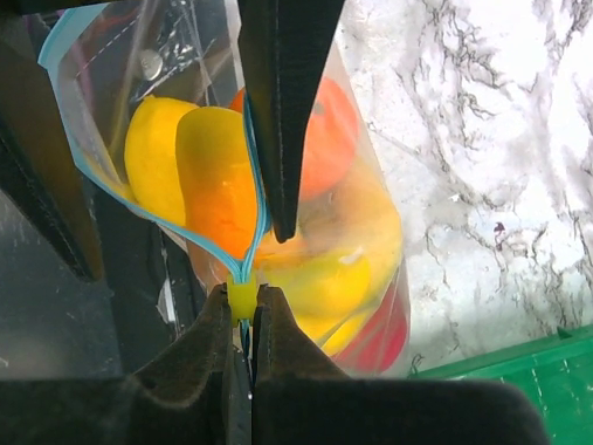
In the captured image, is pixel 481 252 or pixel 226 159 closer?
pixel 226 159

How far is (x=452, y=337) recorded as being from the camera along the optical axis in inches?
16.18

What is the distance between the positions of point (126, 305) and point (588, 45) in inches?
18.53

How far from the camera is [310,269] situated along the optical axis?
184 mm

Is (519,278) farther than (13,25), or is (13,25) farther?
(519,278)

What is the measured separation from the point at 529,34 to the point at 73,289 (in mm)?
477

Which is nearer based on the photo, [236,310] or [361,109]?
[236,310]

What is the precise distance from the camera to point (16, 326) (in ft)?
1.456

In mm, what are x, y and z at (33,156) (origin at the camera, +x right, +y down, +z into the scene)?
(-59, -15, 100)

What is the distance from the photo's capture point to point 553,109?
0.401 m

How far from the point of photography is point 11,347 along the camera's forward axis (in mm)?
445

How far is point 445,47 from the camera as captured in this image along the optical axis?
40.7 centimetres

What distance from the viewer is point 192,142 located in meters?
0.210

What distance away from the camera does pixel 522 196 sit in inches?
15.91

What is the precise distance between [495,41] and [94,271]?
396 mm

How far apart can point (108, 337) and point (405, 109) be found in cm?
35.2

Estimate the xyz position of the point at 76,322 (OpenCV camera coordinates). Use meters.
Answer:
(-0.217, 0.099, 0.438)

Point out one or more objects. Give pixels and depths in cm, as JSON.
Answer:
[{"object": "yellow slider", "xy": [242, 302], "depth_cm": 12.0}]
